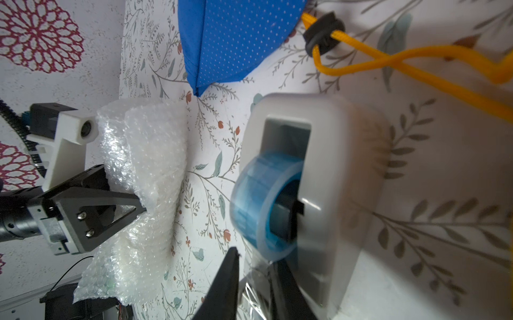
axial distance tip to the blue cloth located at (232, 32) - 0.101 metres
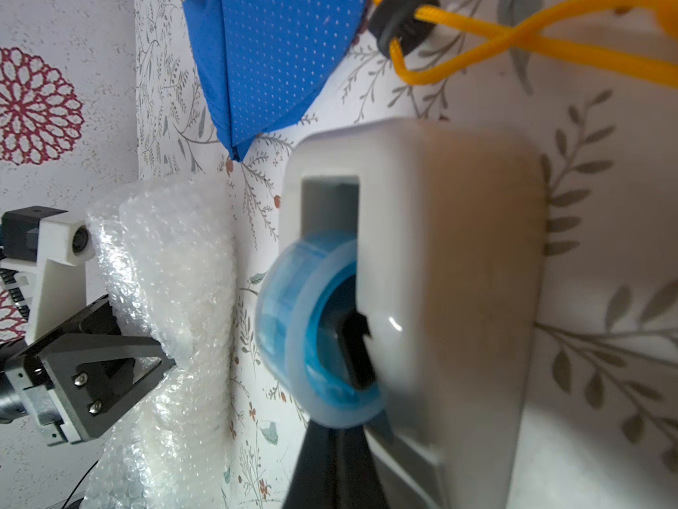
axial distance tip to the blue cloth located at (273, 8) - 0.103 metres
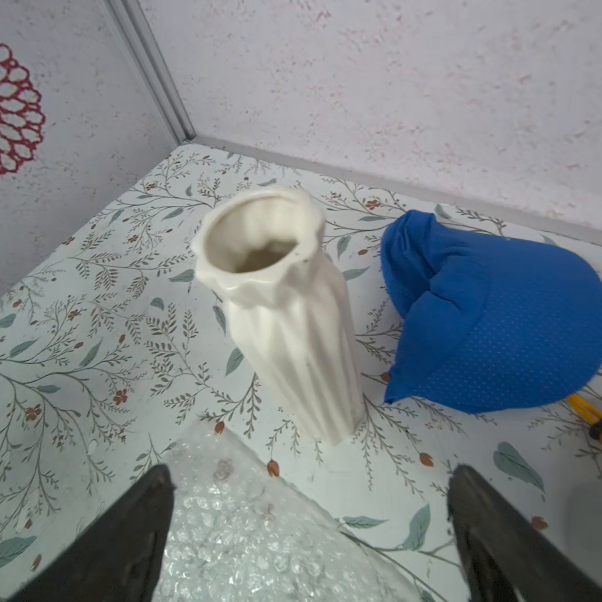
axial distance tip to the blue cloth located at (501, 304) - 0.159 metres
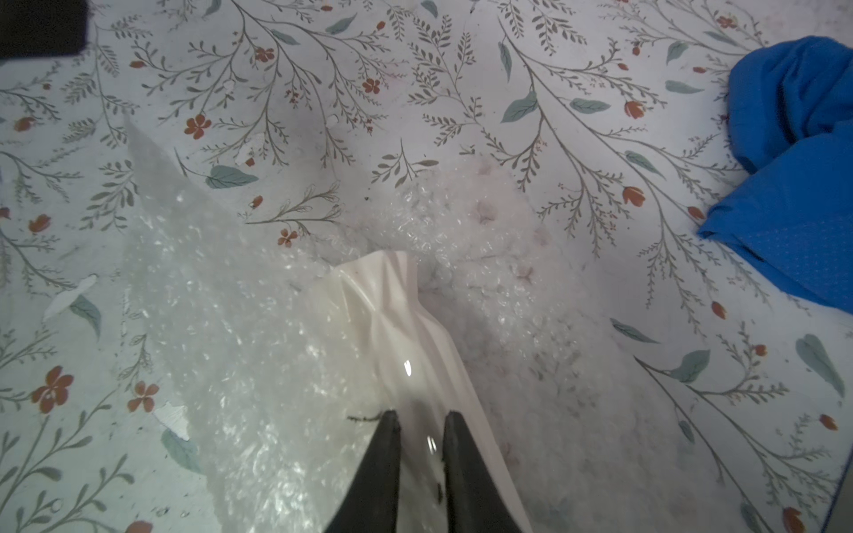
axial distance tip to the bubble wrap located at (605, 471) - 0.028 metres
